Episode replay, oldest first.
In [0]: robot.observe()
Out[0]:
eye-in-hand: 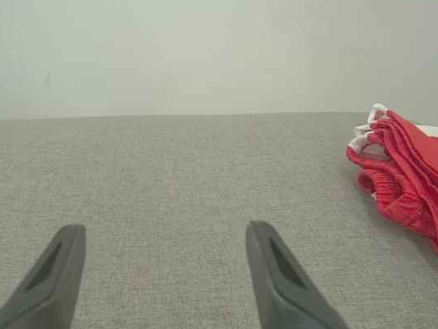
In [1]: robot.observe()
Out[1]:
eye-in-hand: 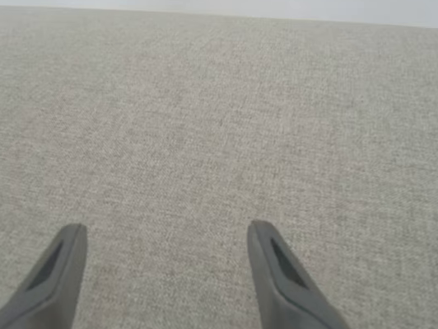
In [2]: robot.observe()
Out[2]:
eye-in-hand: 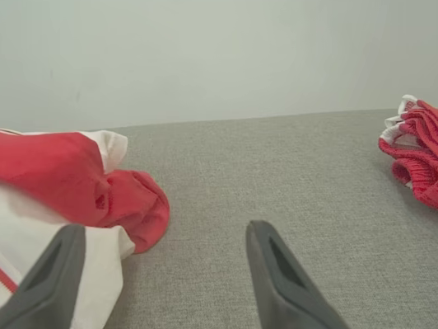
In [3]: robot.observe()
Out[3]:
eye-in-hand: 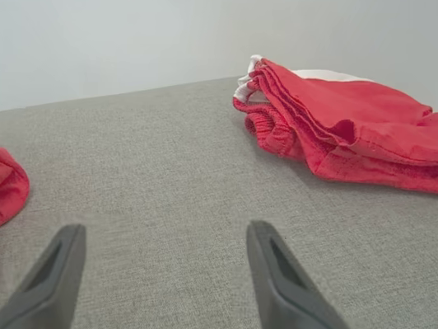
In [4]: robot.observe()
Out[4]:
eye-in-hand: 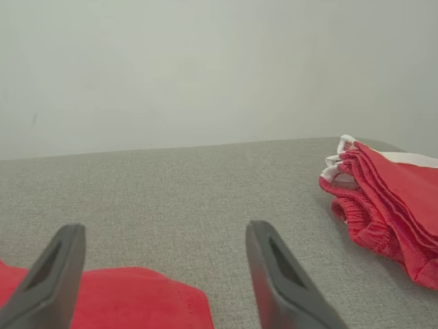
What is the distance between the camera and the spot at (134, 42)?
0.595 m
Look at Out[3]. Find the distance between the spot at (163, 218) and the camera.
0.258 m
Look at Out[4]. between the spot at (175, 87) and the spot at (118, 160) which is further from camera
the spot at (175, 87)
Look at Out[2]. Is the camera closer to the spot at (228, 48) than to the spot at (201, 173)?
no
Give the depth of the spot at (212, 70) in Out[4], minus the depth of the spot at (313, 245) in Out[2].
0.367 m
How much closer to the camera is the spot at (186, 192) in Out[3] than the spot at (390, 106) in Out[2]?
0.407 m
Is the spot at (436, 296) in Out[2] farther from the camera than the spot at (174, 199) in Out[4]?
no
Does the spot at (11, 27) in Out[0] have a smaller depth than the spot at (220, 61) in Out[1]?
no
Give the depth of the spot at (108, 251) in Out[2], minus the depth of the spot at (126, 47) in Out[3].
-0.450 m
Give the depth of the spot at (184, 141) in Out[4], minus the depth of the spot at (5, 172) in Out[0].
0.343 m
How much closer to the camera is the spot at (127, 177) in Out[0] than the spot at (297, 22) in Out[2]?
0.297 m
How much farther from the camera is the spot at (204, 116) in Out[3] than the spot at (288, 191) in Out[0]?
0.080 m
